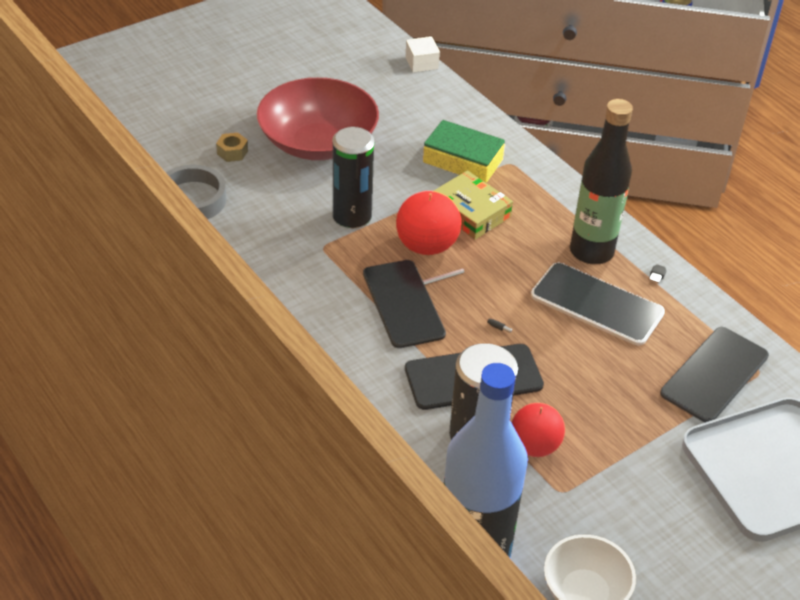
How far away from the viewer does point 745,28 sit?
2.399 meters

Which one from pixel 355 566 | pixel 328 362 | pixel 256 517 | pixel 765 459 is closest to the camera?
pixel 328 362

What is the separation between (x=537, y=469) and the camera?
143.4cm

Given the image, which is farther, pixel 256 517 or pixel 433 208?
pixel 433 208

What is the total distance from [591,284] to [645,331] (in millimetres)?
99

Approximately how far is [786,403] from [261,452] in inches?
29.13

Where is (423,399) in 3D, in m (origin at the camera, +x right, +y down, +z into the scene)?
(0.027, 0.115, 1.489)

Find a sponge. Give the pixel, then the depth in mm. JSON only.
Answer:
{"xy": [463, 150], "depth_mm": 1776}

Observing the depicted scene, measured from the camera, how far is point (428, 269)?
5.435 feet

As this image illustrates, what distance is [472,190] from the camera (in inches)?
67.96

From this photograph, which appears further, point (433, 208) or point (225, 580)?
point (433, 208)

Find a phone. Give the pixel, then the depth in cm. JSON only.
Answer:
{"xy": [598, 303], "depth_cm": 161.3}

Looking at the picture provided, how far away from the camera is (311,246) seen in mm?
1680

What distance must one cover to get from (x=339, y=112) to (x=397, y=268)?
1.090ft

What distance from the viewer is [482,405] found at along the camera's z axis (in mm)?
1143

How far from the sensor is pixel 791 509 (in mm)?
1405

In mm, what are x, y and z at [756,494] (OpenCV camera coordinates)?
(393, 215, 1417)

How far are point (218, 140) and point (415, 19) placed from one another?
835 millimetres

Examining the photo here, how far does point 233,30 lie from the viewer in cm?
202.9
